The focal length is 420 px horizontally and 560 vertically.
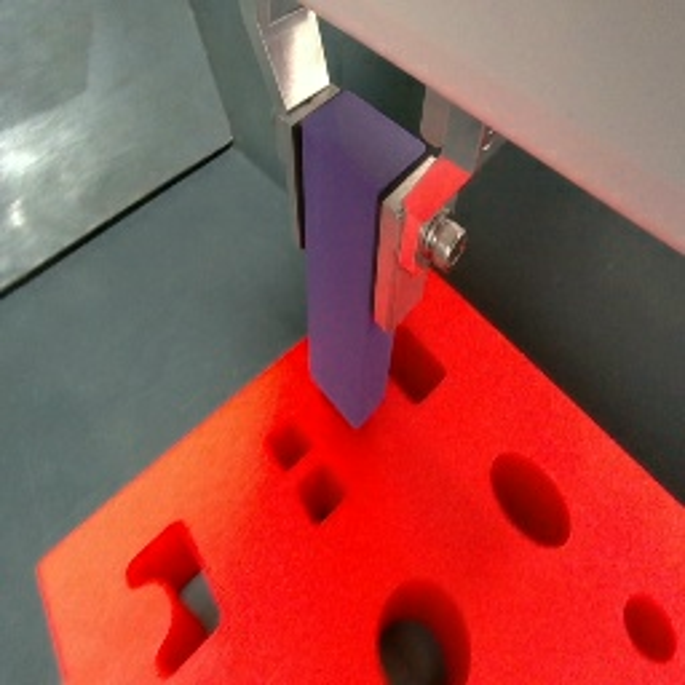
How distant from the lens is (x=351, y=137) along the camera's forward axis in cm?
13.3

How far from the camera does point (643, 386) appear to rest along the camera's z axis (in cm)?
21.3

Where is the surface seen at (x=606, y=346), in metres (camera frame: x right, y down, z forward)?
(0.145, 0.002, 0.221)

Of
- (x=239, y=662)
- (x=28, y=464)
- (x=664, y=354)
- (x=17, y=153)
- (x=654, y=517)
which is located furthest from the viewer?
(x=17, y=153)

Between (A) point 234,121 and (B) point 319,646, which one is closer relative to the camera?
(B) point 319,646

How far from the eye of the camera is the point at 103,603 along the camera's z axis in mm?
170

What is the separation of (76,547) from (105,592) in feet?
0.08

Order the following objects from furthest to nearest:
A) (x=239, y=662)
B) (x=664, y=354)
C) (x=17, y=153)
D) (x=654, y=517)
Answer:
(x=17, y=153), (x=664, y=354), (x=654, y=517), (x=239, y=662)

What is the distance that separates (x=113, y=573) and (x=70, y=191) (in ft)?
0.90

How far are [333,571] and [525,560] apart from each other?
3.15 inches

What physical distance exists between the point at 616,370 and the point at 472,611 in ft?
0.43

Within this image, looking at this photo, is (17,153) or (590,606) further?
(17,153)

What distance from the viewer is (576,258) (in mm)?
219

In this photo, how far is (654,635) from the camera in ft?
0.54

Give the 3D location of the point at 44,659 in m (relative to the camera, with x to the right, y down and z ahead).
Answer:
(-0.145, 0.119, 0.206)

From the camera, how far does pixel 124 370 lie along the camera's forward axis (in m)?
0.29

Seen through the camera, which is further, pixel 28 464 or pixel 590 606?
pixel 28 464

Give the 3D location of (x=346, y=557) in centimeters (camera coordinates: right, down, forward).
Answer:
(0.5, 6.8, 17.6)

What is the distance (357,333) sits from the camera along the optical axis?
0.17 meters

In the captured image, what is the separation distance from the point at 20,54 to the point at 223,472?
33.1cm

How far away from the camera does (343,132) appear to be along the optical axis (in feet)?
0.44

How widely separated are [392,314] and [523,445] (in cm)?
9.6

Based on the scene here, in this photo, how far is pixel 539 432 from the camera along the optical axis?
200 mm
